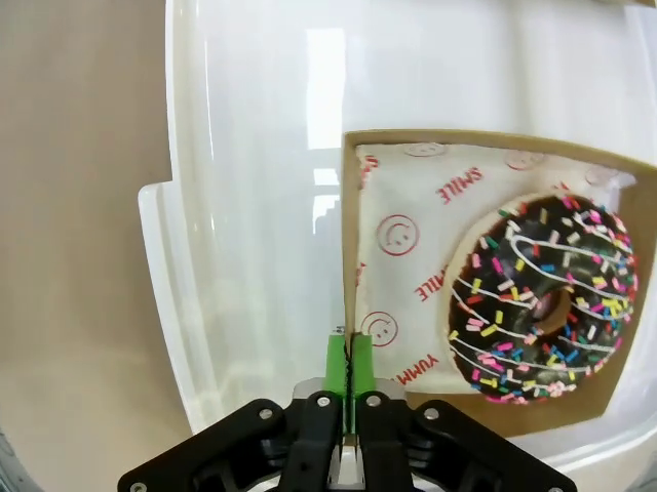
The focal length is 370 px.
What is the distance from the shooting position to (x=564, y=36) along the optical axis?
0.419 ft

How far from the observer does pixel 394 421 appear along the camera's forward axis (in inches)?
3.70

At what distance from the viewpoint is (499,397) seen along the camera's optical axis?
139mm

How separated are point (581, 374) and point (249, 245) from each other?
161 millimetres

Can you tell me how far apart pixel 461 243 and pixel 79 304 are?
201 millimetres

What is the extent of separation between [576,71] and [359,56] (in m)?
0.103

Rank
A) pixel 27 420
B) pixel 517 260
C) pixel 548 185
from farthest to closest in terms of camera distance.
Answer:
pixel 27 420
pixel 548 185
pixel 517 260

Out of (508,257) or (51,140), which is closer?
(508,257)

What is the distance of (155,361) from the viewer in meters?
0.183

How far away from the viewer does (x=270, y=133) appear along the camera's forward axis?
0.147m

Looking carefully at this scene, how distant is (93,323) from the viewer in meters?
0.181

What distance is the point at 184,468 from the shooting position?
77 mm

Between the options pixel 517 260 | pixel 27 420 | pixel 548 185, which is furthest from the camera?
pixel 27 420

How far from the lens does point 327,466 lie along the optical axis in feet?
0.256

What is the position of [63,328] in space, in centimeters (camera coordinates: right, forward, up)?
(-16.2, 18.4, -4.5)

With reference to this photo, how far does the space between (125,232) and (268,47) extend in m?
0.111

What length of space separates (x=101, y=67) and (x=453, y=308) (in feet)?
0.655

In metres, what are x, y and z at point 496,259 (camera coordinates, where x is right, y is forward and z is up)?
(0.060, 0.125, -0.002)

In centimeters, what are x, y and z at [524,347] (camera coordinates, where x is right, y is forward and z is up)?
(7.9, 13.4, -3.8)

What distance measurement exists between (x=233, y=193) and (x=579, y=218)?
14.3 cm

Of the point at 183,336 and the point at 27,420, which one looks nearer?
the point at 183,336

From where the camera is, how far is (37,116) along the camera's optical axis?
15.4 cm

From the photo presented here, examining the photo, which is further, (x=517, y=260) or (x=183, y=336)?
(x=183, y=336)
